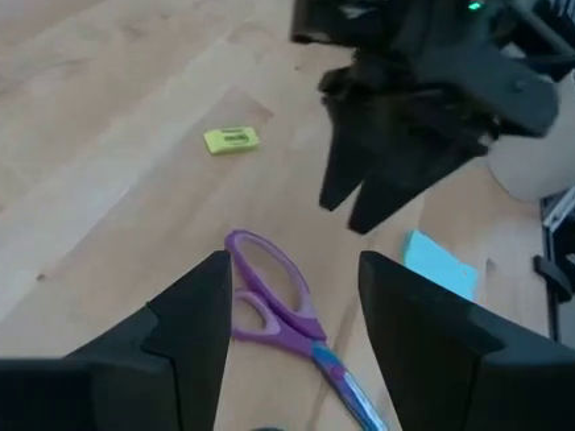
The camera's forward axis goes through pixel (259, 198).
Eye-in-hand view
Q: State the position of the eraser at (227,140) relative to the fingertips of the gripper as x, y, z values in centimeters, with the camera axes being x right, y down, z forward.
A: -3.7, -6.8, 25.6
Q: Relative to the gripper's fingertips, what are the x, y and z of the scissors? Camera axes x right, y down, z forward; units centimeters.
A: 1.3, 7.4, 18.6
